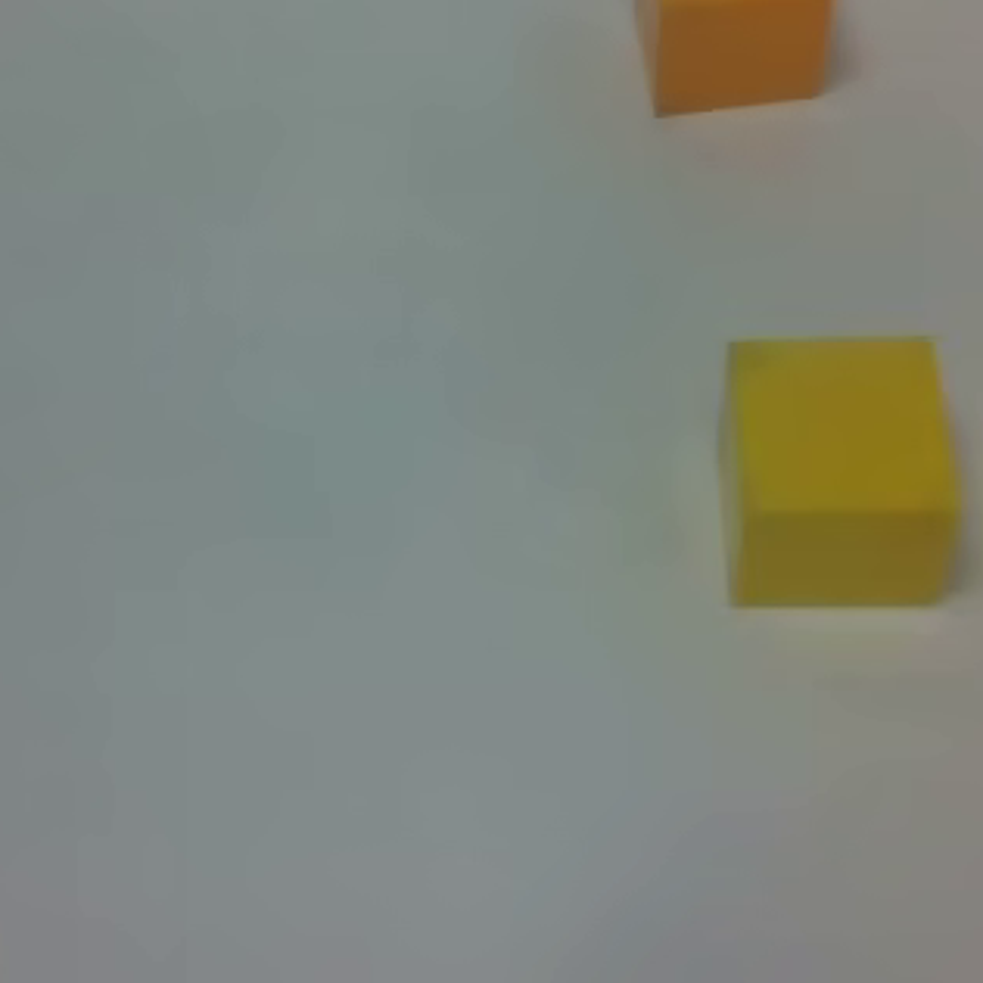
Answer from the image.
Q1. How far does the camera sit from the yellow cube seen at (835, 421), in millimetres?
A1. 348

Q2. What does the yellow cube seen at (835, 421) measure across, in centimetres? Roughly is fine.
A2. 4

